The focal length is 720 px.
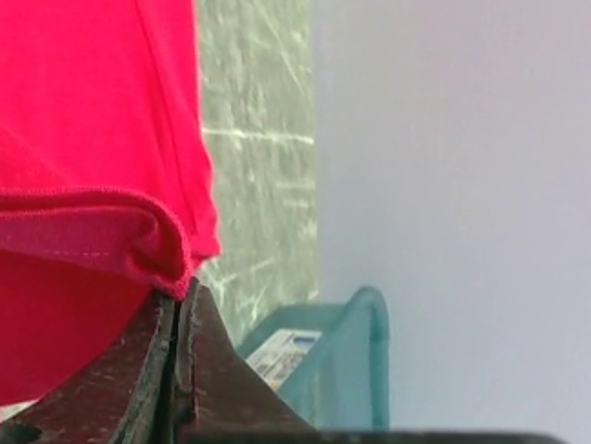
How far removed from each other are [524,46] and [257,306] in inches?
12.25

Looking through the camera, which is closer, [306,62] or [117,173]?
[117,173]

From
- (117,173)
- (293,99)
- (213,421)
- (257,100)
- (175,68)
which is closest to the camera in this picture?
(213,421)

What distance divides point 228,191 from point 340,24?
0.21m

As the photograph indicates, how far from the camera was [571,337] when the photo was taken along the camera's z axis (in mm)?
671

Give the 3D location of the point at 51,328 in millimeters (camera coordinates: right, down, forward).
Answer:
(-66, 29, 189)

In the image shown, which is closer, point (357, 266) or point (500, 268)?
point (500, 268)

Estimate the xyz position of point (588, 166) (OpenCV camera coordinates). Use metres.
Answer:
(0.239, -0.046, 0.620)

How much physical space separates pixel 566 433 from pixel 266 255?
33.0 cm

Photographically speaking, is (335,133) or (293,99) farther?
(335,133)

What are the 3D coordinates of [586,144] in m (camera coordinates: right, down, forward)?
(0.235, -0.063, 0.614)

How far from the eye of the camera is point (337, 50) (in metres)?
0.67

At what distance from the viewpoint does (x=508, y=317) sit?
2.261ft

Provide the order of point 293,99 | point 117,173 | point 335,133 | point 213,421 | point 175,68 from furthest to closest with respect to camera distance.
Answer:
point 335,133, point 293,99, point 175,68, point 117,173, point 213,421

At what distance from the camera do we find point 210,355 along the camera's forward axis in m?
0.10

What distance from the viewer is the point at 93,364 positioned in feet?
0.32

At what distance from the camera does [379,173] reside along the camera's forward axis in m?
0.70

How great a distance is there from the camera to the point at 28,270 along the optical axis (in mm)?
186

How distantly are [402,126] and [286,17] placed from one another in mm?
147

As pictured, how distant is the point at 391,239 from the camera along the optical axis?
0.71 metres

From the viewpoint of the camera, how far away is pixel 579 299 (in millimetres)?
658

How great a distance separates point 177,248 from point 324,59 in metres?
0.57

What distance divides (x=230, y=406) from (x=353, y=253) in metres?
0.66
